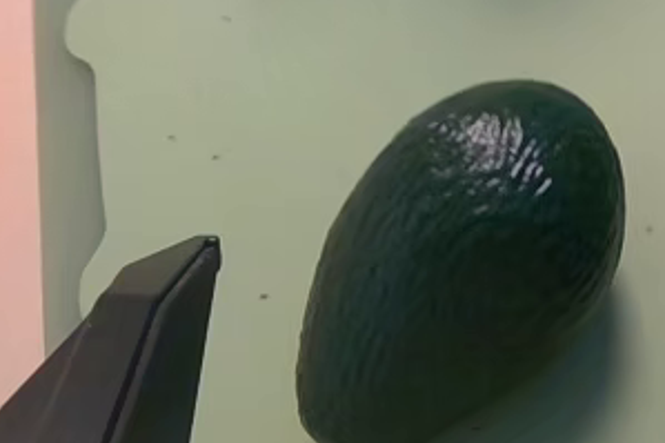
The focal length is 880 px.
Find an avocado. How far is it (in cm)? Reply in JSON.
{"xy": [463, 263], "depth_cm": 16.4}
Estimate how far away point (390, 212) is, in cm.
17.0
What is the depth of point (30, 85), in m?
0.290
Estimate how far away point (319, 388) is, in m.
0.181
